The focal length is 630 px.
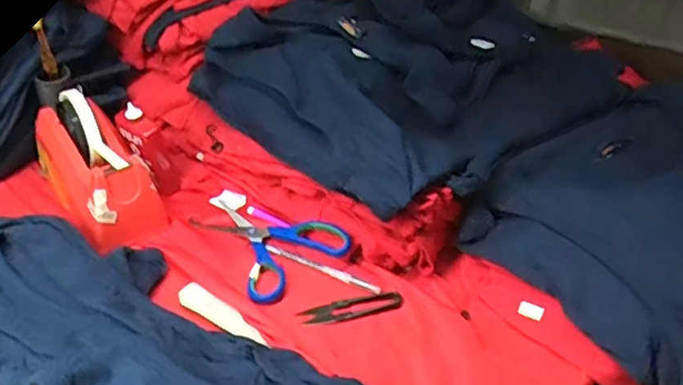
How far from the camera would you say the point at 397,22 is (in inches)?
32.31

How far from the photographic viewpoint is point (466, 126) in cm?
84.8

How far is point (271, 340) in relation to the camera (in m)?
0.562

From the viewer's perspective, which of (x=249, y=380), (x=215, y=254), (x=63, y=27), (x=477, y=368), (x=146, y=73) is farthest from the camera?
(x=146, y=73)

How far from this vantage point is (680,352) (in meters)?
0.545

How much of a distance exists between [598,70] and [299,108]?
1.420 ft

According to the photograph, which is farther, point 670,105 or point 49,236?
point 670,105

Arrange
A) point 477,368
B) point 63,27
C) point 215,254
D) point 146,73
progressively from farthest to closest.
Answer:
point 146,73 > point 63,27 > point 215,254 > point 477,368

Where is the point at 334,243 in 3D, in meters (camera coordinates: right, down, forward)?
(-0.007, 0.052, 0.644)

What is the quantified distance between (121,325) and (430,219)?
11.91 inches

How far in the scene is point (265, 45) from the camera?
76.0cm

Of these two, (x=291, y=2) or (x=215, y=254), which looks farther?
(x=291, y=2)

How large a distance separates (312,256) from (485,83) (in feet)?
1.267

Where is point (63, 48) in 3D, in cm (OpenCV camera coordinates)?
(-32.2, -16.7, 73.5)

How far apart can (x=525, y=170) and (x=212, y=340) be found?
406 millimetres

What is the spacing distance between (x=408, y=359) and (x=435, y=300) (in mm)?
72

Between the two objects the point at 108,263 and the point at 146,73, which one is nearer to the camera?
the point at 108,263

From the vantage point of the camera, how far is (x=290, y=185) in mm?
701

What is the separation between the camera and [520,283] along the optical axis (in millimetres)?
619

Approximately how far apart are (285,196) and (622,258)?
353 mm

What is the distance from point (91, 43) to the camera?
2.483ft

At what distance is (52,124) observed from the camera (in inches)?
27.69

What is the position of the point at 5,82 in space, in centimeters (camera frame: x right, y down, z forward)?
(-36.7, -12.0, 69.4)
